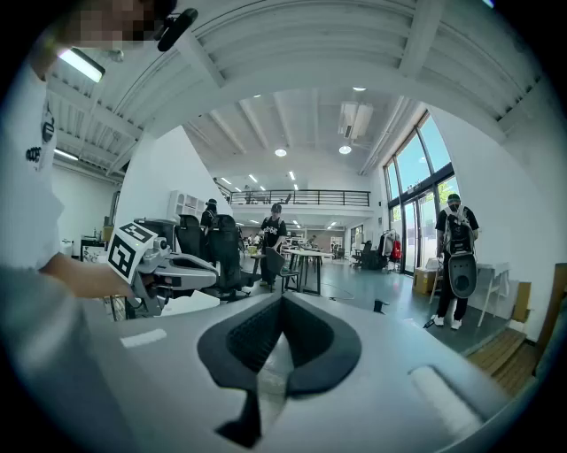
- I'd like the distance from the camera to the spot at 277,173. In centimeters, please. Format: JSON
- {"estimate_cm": 661}
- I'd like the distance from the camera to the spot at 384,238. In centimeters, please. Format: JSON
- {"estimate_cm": 412}
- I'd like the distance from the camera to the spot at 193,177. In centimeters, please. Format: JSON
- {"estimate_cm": 312}
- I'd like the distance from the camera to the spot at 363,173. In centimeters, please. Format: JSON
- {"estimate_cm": 597}
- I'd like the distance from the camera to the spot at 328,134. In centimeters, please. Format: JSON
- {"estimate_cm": 507}
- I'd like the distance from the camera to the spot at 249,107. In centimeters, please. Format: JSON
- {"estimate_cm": 412}
